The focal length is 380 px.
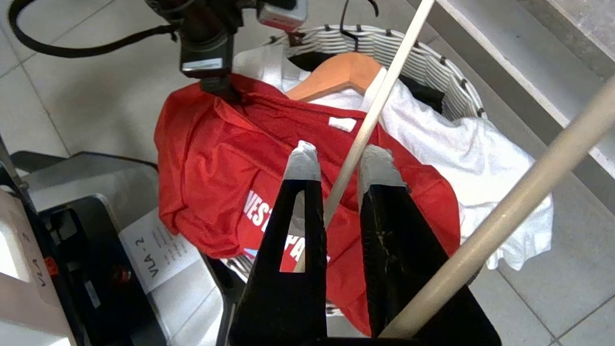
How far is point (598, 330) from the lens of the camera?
0.653 meters

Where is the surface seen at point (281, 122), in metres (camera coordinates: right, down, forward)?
(-0.030, -0.059, 0.444)

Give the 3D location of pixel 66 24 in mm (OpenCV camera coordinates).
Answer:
(-611, -378, 960)

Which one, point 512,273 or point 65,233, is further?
point 512,273

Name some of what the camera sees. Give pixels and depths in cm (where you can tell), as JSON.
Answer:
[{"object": "garment", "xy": [211, 152], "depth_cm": 44.0}, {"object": "tan wooden hanger", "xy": [340, 73]}]

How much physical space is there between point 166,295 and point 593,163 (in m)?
0.727

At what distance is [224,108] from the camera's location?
0.446m

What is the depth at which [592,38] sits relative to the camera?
1.652 feet

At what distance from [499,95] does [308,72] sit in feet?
1.544

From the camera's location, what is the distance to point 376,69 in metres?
0.469

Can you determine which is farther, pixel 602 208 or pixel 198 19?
pixel 602 208

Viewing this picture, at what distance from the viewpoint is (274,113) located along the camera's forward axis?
17.60 inches

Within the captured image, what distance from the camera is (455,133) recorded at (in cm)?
41.7

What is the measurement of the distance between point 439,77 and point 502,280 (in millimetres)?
433

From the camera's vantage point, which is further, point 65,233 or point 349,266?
point 65,233

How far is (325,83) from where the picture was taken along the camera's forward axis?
1.569ft

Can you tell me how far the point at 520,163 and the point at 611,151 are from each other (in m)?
0.364

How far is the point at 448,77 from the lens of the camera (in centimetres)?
46.3
